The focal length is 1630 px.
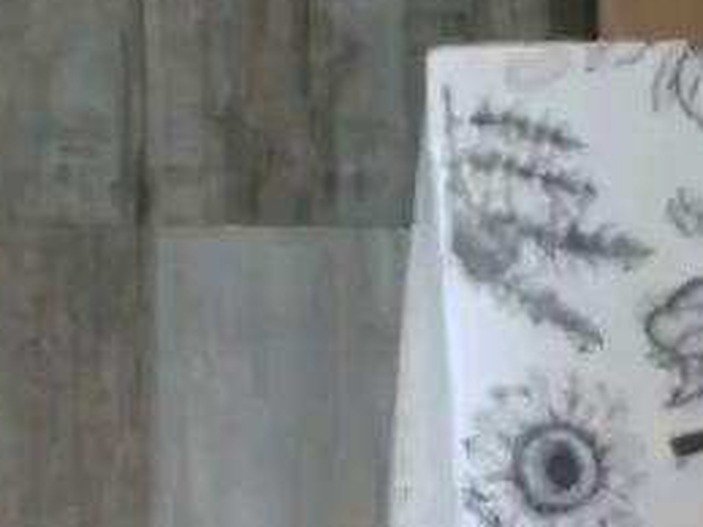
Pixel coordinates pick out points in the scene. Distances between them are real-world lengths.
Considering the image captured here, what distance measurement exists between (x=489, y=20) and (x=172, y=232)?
0.095 m

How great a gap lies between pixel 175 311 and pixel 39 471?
49mm

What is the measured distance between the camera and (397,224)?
1.313 ft

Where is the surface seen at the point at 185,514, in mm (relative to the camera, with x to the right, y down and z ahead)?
(-40, 60, 395)

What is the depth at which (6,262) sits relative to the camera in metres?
0.399

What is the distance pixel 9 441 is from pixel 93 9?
0.351 ft

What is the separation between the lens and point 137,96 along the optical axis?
15.85 inches

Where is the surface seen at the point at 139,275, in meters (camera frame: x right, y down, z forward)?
(-0.052, 0.003, 0.399)

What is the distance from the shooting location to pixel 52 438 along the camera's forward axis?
1.298 feet

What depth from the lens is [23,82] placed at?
1.321 ft

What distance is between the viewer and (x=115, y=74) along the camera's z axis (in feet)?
1.322

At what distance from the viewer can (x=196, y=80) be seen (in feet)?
1.322

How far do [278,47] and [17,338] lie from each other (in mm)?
95

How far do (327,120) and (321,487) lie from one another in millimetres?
89

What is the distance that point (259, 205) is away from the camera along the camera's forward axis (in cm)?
40.1

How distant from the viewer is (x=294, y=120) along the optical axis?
40.2cm

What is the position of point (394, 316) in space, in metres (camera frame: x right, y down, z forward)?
(0.011, 0.013, 0.399)
